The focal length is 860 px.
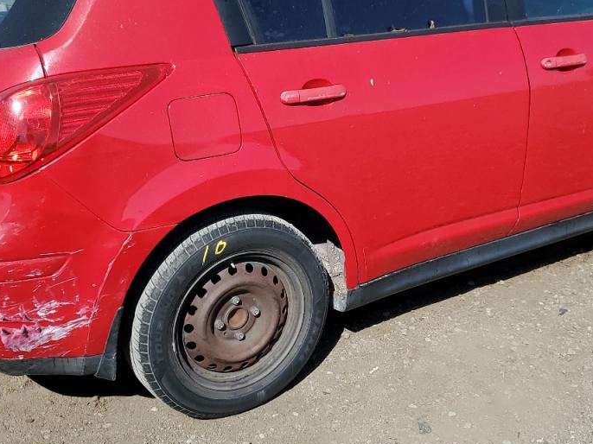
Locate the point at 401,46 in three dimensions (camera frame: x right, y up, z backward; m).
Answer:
(0.38, 0.64, -3.10)

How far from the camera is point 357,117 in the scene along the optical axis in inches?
118

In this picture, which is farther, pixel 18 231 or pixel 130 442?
pixel 130 442

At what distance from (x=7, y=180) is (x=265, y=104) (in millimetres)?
838

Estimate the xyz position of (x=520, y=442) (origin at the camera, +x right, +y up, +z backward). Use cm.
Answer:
(76, -75, -296)

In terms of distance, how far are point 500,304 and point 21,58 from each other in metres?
2.32

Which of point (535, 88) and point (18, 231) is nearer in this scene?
point (18, 231)

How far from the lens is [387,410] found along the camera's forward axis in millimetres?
3173

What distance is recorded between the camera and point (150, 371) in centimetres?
292

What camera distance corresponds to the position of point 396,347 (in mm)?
3571

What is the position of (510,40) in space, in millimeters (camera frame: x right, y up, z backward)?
(839, 713, -3334)

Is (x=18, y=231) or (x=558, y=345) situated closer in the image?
(x=18, y=231)

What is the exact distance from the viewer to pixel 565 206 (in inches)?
147

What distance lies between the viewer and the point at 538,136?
3458 mm

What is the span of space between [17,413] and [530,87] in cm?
231

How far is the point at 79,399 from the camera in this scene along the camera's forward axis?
3337 mm

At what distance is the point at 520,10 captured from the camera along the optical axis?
3.39 meters

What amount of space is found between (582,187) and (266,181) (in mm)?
1591

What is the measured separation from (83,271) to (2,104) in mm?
560

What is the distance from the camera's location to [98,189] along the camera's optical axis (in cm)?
263

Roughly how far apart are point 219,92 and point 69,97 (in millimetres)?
467
